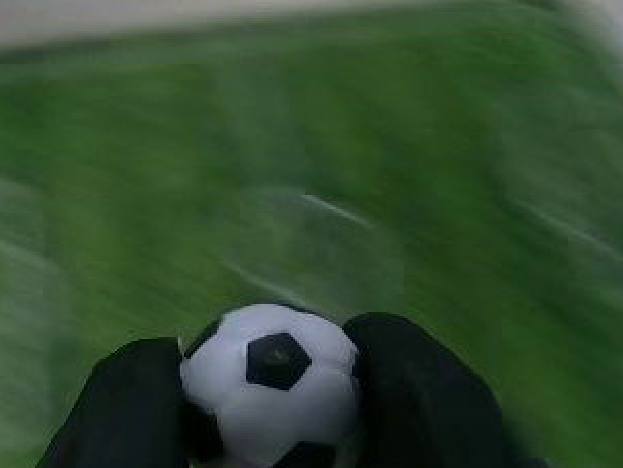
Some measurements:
direct distance the ball seen at <271, 405>–the surface at <517, 5> ... 23.3 centimetres.
distance camera to the ball seen at <271, 405> ... 8.2 centimetres.
the surface at <115, 103> distance to camera ... 24.4 centimetres.
nearer to lens (the surface at <480, 136> / the surface at <517, 5>) ... The surface at <480, 136>.
lens-to-surface at <585, 54> distance ... 26.6 centimetres.
